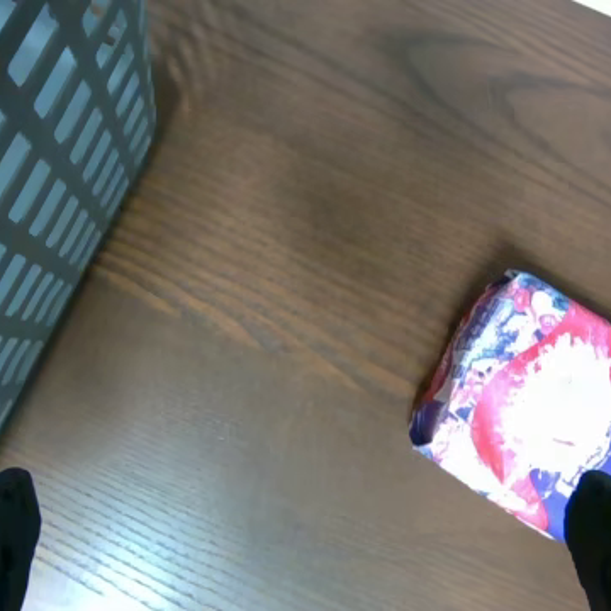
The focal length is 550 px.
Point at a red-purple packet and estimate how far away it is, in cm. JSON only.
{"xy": [543, 392], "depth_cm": 32.3}
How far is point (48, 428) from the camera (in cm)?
36.2
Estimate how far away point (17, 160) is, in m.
0.199
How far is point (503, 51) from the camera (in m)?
0.430
